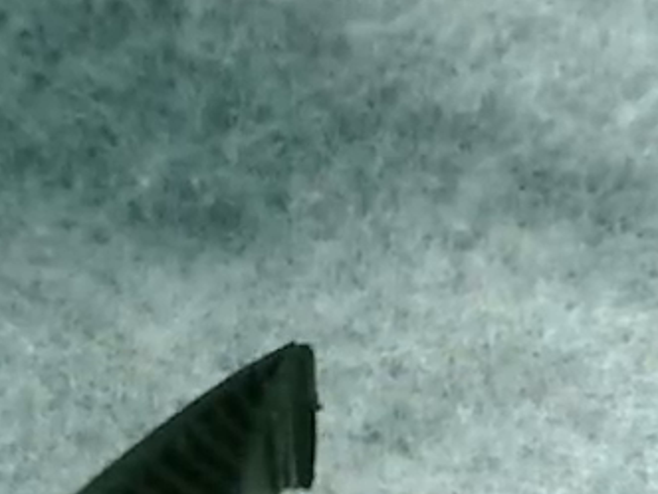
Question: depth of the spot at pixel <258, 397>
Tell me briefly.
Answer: The distance between the lens and the spot at pixel <258, 397> is 11.1 centimeters.

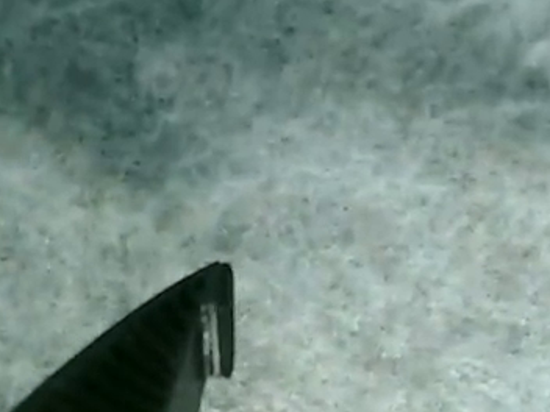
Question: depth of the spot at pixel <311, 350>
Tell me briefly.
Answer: The distance between the lens and the spot at pixel <311, 350> is 15.0 centimeters.

